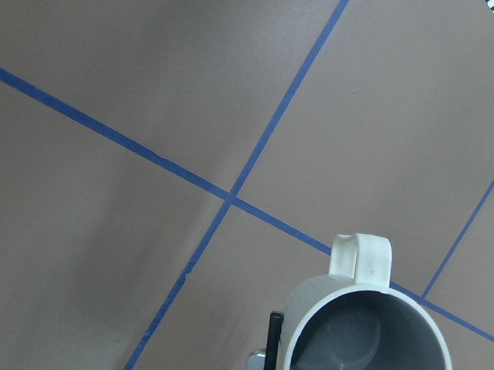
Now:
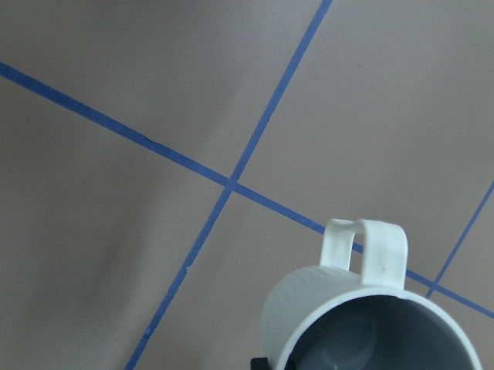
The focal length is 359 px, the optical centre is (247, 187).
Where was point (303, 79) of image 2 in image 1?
[301, 104]
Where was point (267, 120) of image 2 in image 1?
[266, 140]
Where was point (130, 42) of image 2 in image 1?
[143, 66]
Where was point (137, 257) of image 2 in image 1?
[140, 263]
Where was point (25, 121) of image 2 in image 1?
[45, 135]
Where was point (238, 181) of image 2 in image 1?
[237, 195]
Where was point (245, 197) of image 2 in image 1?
[243, 211]
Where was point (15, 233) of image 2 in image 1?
[29, 237]
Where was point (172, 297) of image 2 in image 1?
[171, 302]
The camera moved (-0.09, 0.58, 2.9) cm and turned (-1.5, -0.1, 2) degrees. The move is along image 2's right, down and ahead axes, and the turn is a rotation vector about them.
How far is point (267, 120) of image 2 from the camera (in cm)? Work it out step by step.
Same point in image 1: (266, 140)
Lens distortion: small
Corrected for the turn = (266, 140) rotated by (1.5, 0.1, -2) degrees = (265, 130)
Disparity in y = 130 − 120 = 10 px
Pixels from centre = 130 − 187 = -57 px
Depth = (focal length × move down − pixels from centre × move ahead) ÷ disparity = (359 × 0.58 − (-57) × 2.9) ÷ 10 = (208.22 − (-165.3)) ÷ 10 = 373.52 ÷ 10 = 37.4 cm
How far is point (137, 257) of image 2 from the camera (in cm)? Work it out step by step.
Same point in image 1: (140, 263)
Lens distortion: small
Corrected for the turn = (140, 263) rotated by (1.5, 0.1, -2) degrees = (144, 257)
Disparity in x = 144 − 137 = 7 px, too small to triangulate
Estimated depth ≈ 36.7 cm
